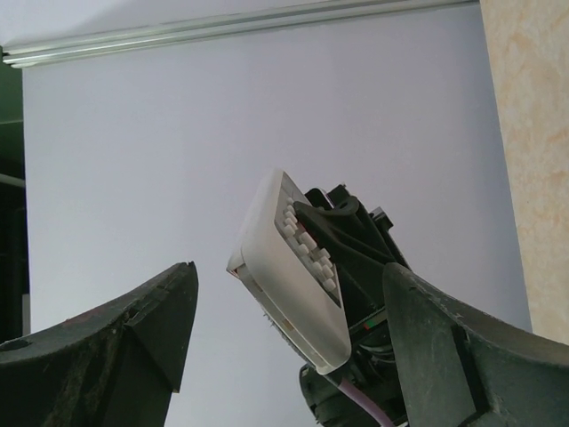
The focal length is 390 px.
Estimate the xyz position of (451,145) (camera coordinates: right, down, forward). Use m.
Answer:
(0.317, -0.129, 0.718)

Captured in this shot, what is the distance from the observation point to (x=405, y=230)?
71.2 cm

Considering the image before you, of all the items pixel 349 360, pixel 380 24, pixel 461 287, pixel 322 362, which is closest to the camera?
pixel 322 362

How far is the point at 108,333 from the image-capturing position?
0.081 meters

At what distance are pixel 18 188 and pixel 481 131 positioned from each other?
2.255m

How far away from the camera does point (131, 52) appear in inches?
31.81

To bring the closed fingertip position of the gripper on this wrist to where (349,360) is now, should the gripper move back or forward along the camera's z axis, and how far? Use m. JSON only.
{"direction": "forward", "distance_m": 0.141}

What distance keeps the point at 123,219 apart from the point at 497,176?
2.384 ft

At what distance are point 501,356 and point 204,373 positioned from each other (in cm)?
74.1

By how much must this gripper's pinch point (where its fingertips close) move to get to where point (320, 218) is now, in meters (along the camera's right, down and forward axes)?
(0.017, -0.019, 0.047)

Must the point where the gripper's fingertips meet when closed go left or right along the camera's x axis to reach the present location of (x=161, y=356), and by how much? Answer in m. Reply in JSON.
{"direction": "left", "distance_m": 0.036}

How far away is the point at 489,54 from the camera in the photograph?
665mm

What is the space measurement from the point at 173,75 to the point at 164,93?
43 millimetres

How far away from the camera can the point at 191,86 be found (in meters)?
0.787

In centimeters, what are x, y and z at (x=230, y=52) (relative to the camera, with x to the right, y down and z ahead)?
(-10.9, -32.8, 78.5)

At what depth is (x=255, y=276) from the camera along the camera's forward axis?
0.381 feet

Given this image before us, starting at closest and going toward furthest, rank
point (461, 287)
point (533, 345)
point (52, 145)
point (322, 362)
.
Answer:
point (533, 345) → point (322, 362) → point (461, 287) → point (52, 145)

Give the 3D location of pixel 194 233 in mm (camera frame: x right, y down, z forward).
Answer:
(-175, 39, 755)

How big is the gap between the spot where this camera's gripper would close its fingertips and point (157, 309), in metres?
0.057

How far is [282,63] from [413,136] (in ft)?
0.977

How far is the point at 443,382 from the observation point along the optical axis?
0.087 meters

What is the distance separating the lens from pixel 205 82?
0.784 meters

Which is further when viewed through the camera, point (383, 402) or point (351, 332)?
point (383, 402)

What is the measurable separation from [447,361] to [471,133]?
28.79 inches

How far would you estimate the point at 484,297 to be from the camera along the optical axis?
0.683 m

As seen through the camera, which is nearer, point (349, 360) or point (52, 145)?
point (349, 360)
